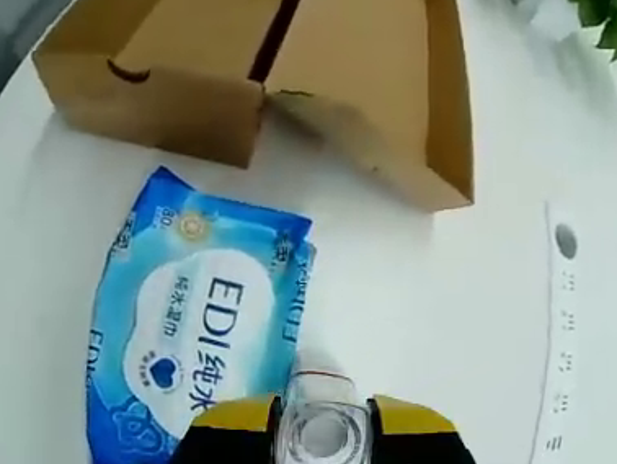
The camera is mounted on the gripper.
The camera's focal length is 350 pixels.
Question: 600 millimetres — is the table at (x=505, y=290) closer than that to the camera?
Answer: yes

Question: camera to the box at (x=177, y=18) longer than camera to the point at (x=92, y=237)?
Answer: yes

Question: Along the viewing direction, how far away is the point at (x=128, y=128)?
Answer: 209 millimetres

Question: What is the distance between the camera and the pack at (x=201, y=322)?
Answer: 173 millimetres

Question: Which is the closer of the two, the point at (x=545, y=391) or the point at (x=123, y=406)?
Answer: the point at (x=123, y=406)

